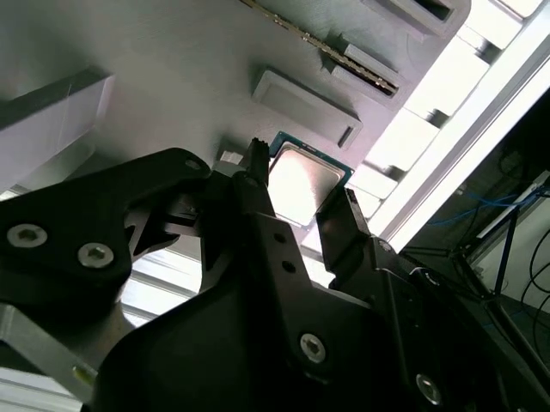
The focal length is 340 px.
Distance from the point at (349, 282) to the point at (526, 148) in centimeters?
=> 117.9 centimeters
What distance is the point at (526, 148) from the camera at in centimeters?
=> 101.6 centimeters
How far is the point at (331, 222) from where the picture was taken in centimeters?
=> 15.7 centimeters
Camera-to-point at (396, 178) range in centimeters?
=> 21.8 centimeters
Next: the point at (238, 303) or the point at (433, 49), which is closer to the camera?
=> The point at (238, 303)
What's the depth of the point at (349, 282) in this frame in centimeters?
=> 11.7 centimeters
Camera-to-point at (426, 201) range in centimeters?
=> 22.6 centimeters
